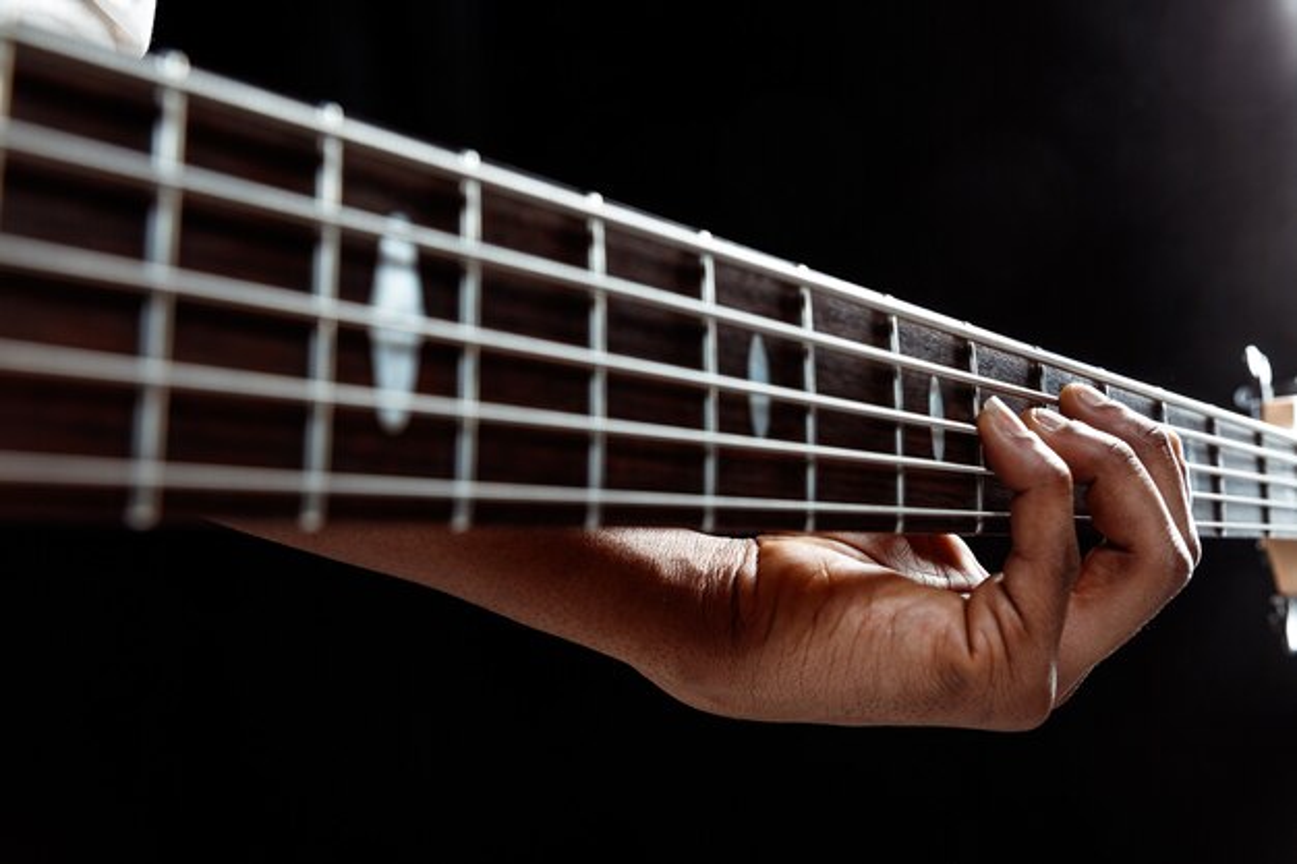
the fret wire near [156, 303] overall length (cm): 6
